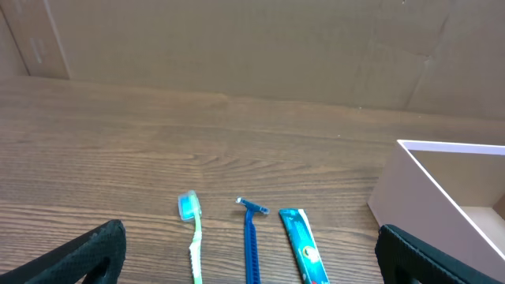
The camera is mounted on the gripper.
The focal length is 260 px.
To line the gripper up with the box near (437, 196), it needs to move 17.1 cm to the right.
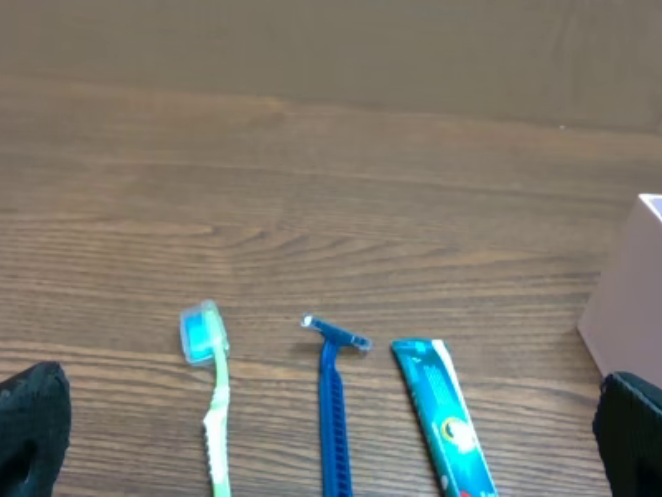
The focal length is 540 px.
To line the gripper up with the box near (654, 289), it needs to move 16.8 cm to the right.
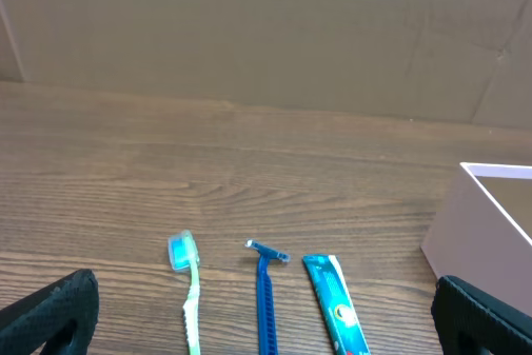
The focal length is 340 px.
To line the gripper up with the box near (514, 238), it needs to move 17.1 cm to the right.
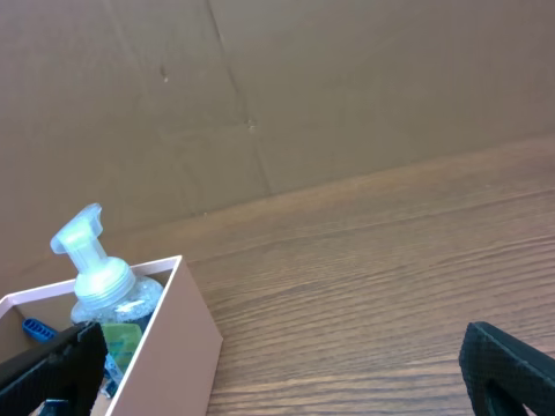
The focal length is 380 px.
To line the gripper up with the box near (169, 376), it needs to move 7.7 cm to the left.
